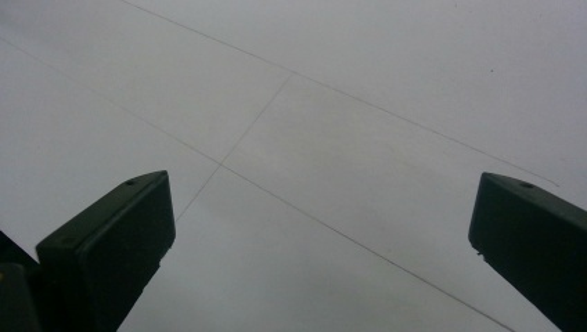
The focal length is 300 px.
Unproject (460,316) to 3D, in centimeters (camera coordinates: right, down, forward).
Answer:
(8.8, 7.9, 15.7)

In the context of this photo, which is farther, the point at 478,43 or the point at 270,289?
the point at 478,43

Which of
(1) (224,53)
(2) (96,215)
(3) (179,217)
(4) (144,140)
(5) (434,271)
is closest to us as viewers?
(2) (96,215)

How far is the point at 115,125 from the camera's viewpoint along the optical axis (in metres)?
0.22

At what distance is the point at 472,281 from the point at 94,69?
314mm

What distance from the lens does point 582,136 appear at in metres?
0.20

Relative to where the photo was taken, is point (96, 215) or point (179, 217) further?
point (179, 217)

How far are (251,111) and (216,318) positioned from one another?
0.14 meters

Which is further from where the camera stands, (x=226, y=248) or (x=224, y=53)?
(x=224, y=53)

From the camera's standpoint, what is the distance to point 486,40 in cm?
23.7

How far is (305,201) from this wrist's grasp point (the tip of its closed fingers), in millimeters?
79

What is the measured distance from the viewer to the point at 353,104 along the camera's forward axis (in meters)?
0.22

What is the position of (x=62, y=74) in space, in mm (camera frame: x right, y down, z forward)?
(-194, -77, 251)

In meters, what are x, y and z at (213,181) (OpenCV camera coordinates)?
(-0.052, 0.011, 0.199)

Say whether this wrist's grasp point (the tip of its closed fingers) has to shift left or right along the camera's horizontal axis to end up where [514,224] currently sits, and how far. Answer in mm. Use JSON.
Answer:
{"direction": "right", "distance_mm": 48}

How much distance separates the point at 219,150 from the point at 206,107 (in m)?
0.04

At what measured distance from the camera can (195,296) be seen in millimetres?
169

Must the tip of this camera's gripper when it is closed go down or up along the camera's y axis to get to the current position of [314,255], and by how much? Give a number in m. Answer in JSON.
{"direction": "down", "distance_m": 0.045}

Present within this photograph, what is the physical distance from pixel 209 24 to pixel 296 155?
155 millimetres

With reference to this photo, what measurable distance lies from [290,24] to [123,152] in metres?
0.17

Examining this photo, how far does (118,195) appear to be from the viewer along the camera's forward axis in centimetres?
7.4

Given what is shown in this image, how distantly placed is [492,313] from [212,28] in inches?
11.25

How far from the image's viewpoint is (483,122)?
0.20 meters

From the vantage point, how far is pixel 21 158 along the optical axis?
0.710 ft

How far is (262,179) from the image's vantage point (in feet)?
0.65

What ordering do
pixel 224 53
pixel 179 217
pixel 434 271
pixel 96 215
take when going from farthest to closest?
pixel 224 53 → pixel 179 217 → pixel 434 271 → pixel 96 215

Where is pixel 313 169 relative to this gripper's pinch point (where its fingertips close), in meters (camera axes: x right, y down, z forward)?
(0.005, -0.004, 0.086)
